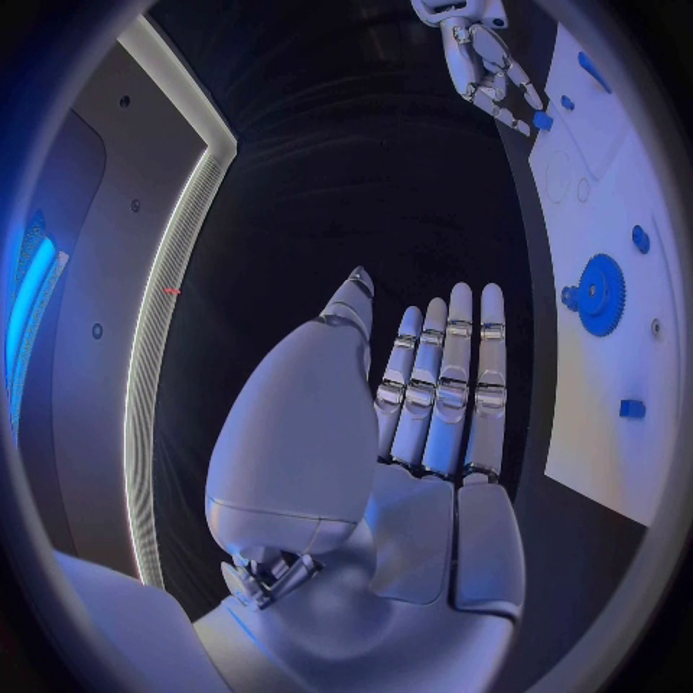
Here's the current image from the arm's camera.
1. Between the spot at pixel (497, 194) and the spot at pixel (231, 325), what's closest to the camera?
The spot at pixel (497, 194)
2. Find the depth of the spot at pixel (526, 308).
45.2 centimetres
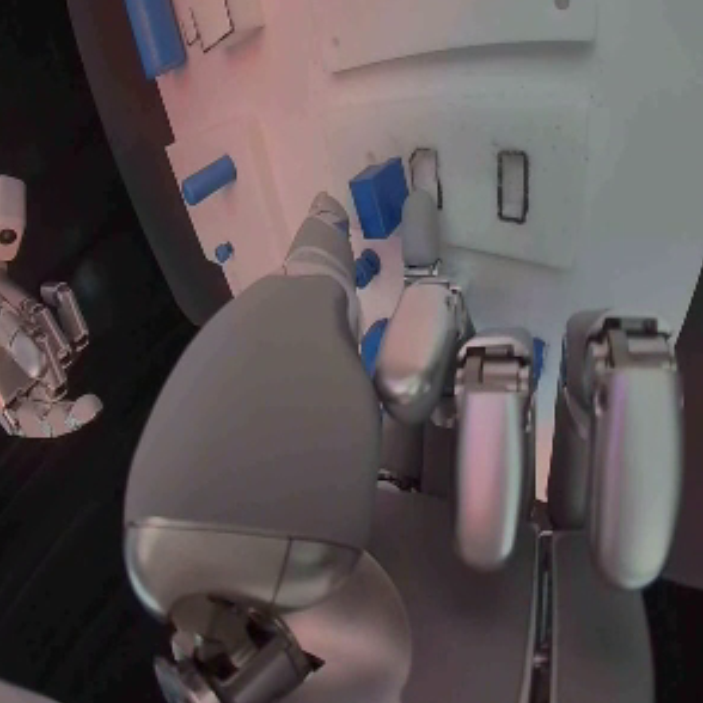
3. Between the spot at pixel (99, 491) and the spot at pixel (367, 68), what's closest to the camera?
The spot at pixel (367, 68)
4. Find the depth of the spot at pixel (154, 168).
31.0 centimetres
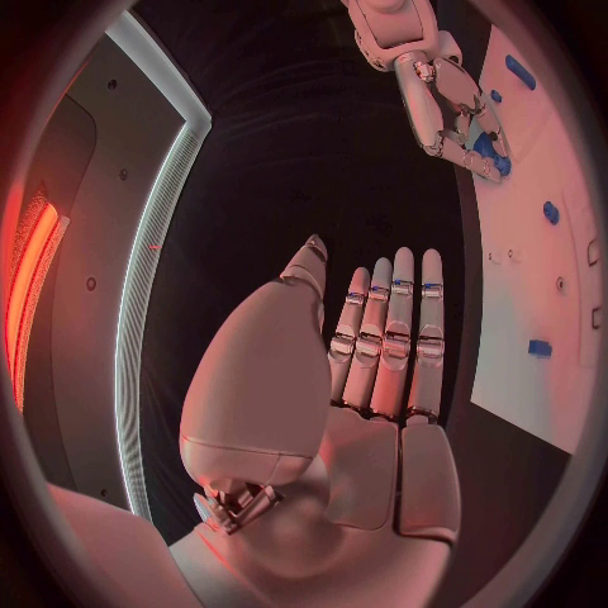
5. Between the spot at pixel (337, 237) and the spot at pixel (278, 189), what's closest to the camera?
The spot at pixel (337, 237)
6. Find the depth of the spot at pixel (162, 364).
83.9 centimetres
